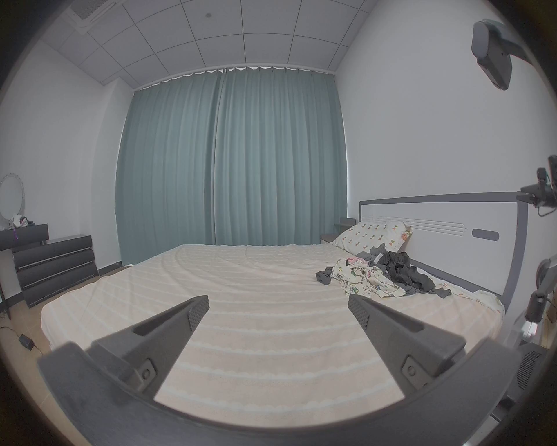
Need depth of the point at [288, 248] from the camera.
Answer: 1.41 metres, roughly.
Tell me how far into the scene the point at [290, 111] sits, measured from the camera.
Answer: It's about 1.69 metres away.
depth check: the point at [348, 325] vs the point at [321, 113], which is farther
Answer: I think the point at [321, 113].
